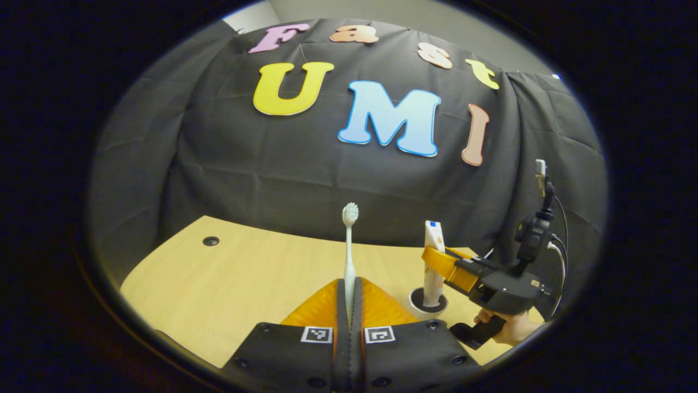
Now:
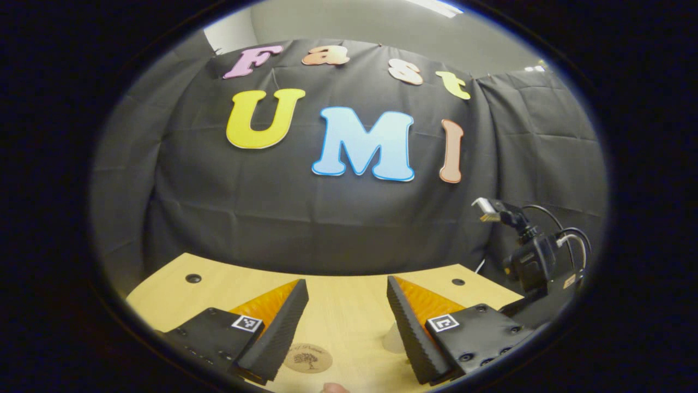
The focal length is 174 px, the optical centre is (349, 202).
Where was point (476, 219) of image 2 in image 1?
[491, 205]
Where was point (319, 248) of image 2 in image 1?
[338, 213]
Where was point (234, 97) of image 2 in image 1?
[261, 69]
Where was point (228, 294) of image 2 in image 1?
[246, 255]
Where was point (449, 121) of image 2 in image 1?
[476, 106]
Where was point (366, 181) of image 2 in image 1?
[390, 152]
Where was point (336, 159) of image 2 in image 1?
[362, 129]
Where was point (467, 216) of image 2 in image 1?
[483, 201]
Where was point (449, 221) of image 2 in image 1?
[465, 203]
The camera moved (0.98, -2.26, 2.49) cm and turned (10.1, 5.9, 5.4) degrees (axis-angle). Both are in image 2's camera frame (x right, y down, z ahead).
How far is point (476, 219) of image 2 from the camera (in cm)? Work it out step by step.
In image 1: (491, 205)
Lens distortion: too large to triangulate
Estimated depth ≈ 83.8 cm
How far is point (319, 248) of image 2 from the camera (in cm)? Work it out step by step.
In image 1: (338, 213)
Lens distortion: too large to triangulate
Estimated depth ≈ 70.3 cm
